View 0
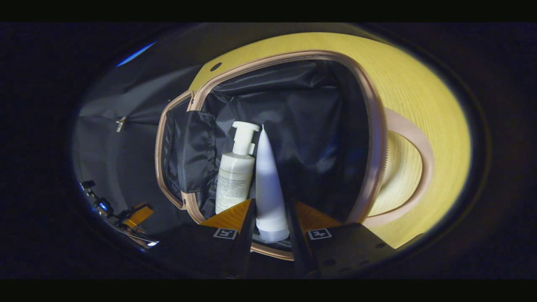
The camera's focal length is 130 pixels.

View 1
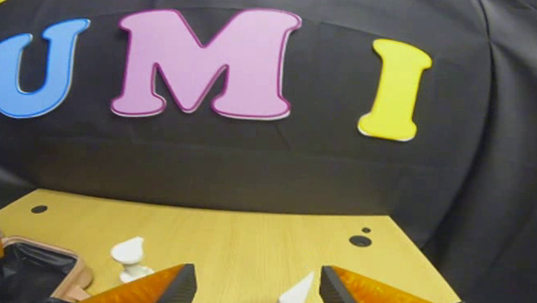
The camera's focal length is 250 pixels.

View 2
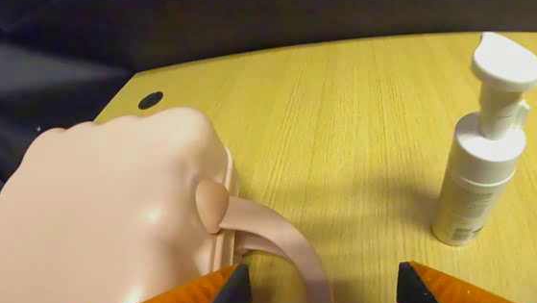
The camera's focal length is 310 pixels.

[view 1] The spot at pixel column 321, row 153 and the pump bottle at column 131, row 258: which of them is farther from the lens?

The spot at pixel column 321, row 153, by depth.

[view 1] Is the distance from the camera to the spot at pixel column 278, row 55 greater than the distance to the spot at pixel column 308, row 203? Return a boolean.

false

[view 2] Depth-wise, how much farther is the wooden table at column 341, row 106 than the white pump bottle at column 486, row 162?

It's 9.9 in deeper.

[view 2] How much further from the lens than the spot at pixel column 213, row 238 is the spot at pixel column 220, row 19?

The spot at pixel column 220, row 19 is 12.0 in farther back.

